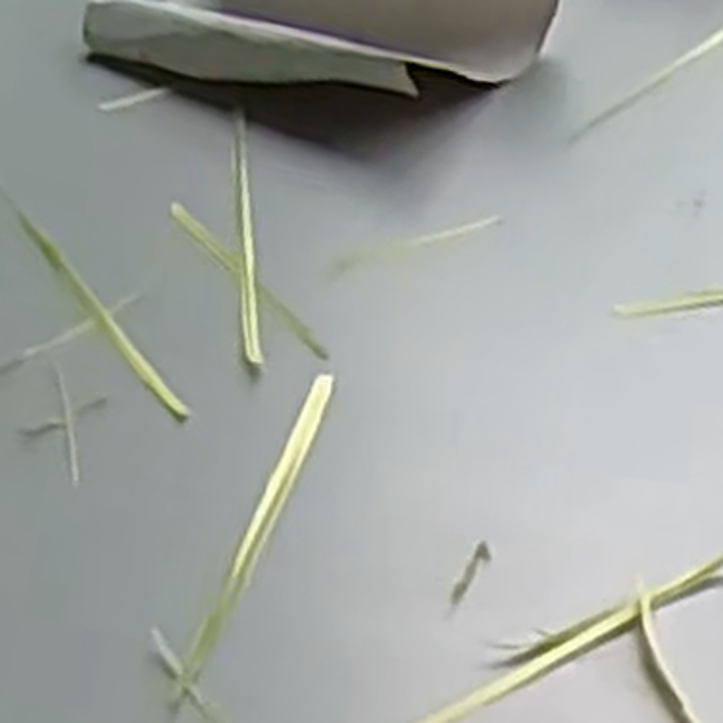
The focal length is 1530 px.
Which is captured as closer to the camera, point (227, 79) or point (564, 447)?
point (564, 447)

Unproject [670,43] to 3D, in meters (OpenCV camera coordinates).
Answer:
(0.089, -0.092, 0.438)

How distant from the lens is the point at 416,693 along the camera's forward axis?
29.1 cm

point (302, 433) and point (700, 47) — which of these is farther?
point (700, 47)

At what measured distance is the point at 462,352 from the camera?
35.2 centimetres

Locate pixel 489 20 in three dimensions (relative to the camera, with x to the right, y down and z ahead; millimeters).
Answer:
(37, -98, 437)

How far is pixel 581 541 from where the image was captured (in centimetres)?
31.2

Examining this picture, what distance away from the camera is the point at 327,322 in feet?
1.199

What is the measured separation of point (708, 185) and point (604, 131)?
3.6cm

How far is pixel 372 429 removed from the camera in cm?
33.9

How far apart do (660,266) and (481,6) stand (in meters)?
0.109

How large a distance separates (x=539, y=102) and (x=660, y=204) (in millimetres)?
55

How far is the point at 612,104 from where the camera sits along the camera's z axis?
42.2cm

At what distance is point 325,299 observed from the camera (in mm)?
370

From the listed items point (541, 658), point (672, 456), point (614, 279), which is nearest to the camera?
point (541, 658)

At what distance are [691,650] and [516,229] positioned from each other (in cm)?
13.2

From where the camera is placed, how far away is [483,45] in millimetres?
434

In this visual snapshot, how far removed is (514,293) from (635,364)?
37mm

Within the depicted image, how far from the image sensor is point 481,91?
42.7 cm

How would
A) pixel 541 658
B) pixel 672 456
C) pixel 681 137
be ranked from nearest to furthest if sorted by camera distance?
pixel 541 658
pixel 672 456
pixel 681 137

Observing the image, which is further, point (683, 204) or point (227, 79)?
point (227, 79)

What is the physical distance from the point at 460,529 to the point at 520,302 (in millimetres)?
70

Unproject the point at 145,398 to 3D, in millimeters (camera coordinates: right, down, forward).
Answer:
(-49, 8, 352)
